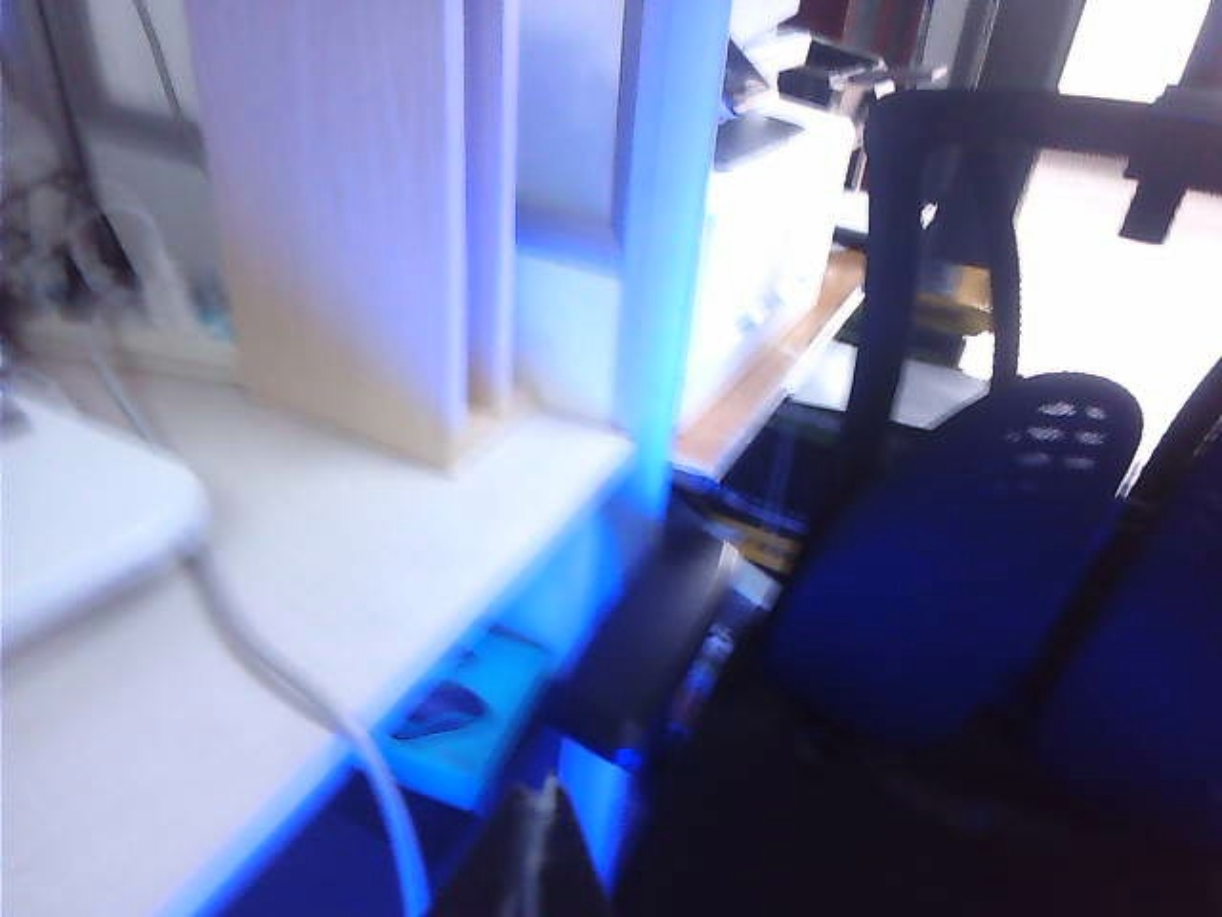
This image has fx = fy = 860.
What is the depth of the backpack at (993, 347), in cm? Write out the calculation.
Physical size ≈ 56.5 cm
Edge pixels: (993, 92), (993, 709)
Size in pixels = 709 - 92 = 617 px
Distance = focal length · physical size / size in pixels = 860 · 56.5 / 617 = 78.8 cm
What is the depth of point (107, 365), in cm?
67.3
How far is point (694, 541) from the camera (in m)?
0.74
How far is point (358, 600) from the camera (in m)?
0.50
